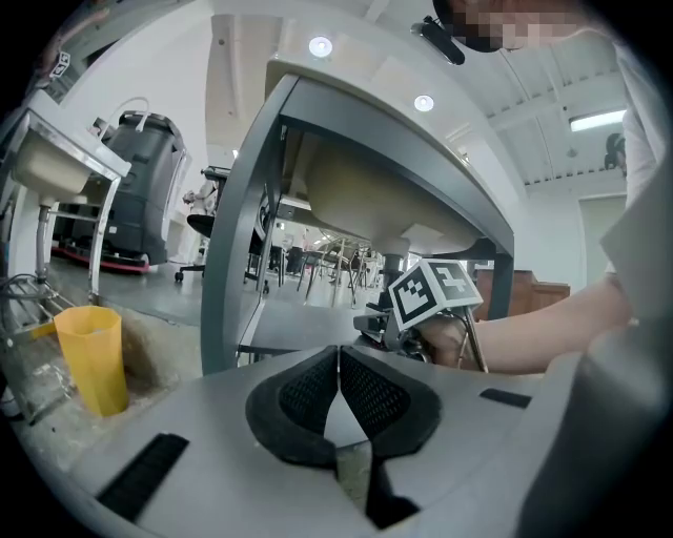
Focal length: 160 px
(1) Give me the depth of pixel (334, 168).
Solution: 22.3 cm
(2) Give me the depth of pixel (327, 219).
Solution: 35.4 cm
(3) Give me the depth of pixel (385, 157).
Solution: 15.1 cm
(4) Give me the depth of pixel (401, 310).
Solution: 18.5 cm
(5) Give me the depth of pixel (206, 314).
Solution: 9.5 cm
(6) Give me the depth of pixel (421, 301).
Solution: 16.6 cm
